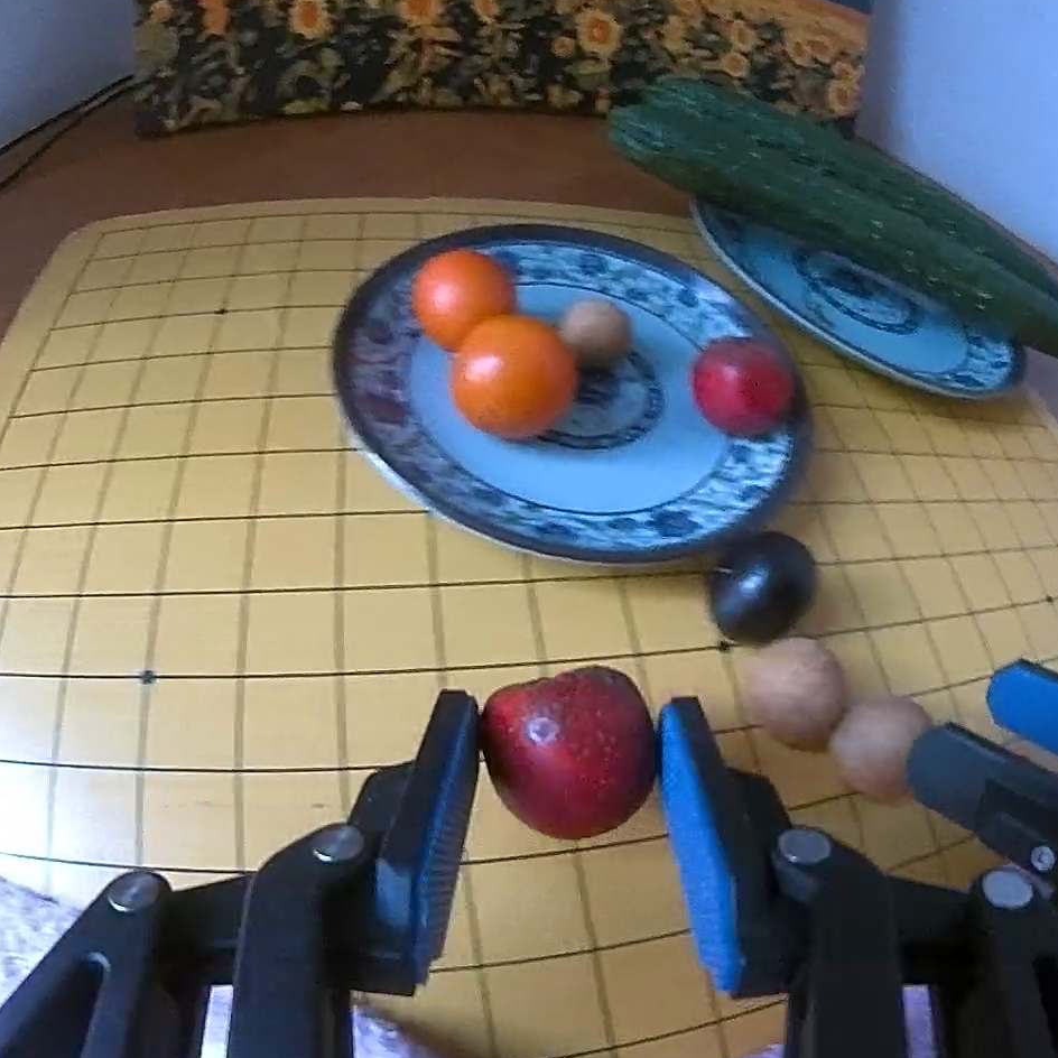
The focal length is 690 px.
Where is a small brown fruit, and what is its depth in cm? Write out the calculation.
Position in the image: (594, 331)
Opposite edges: (584, 300), (609, 365)
Size in the image = √((609 - 584)² + (365 - 300)²) = 70 px
Actual size ≈ 2.1 cm
Distance = focal length · actual size / size in the image = 690 · 2.1 / 70 = 20.7 cm
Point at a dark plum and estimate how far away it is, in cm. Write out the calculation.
Position in the image: (760, 587)
Opposite edges: (724, 638), (797, 540)
Size in the image = √((797 - 724)² + (638 - 540)²) = 122 px
Actual size ≈ 3.0 cm
Distance = focal length · actual size / size in the image = 690 · 3.0 / 122 = 17.0 cm
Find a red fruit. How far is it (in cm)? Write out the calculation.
Position in the image: (744, 386)
Opposite edges: (744, 337), (744, 436)
Size in the image = 436 - 337 = 99 px
Actual size ≈ 2.9 cm
Distance = focal length · actual size / size in the image = 690 · 2.9 / 99 = 20.2 cm
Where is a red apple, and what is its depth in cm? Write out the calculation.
Position in the image: (571, 749)
Opposite edges: (490, 776), (656, 735)
Size in the image = √((656 - 490)² + (776 - 735)²) = 171 px
Actual size ≈ 2.9 cm
Distance = focal length · actual size / size in the image = 690 · 2.9 / 171 = 11.7 cm
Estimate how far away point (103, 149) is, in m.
0.279
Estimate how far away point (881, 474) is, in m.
0.220
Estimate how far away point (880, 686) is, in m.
0.171
